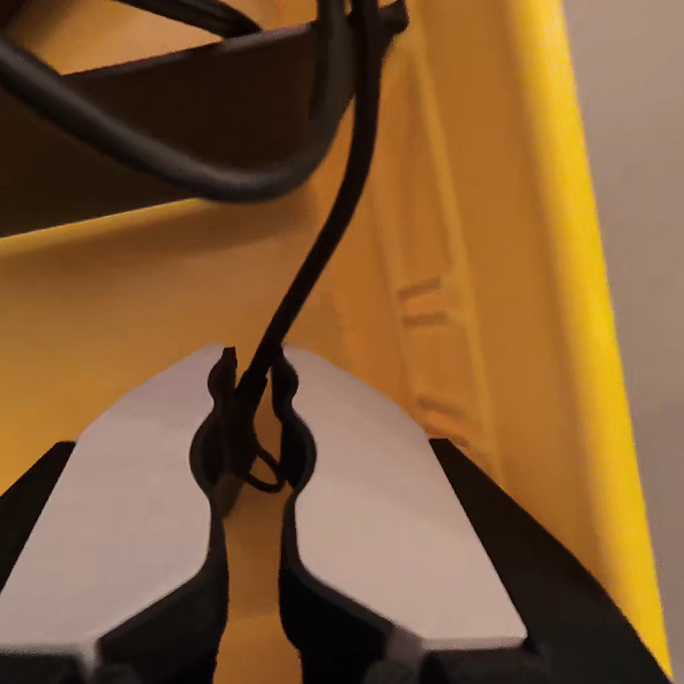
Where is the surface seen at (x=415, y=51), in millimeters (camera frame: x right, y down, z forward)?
(11, -47, 97)

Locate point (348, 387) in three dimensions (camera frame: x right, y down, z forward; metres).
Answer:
(0.000, 0.010, 0.110)

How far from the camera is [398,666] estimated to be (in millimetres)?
60

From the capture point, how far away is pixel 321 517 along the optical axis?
79 millimetres

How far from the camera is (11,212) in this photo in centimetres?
13.1

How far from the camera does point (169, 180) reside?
6.1cm

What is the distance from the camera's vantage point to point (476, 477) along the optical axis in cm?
9.0

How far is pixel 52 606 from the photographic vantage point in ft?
0.198

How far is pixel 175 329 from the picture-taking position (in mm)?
161

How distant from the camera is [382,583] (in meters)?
0.070

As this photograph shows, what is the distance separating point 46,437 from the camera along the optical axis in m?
0.153

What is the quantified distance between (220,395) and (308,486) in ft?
0.140

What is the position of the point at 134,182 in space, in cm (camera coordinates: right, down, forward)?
(-5.3, -3.9, 13.2)

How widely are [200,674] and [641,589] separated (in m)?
0.128
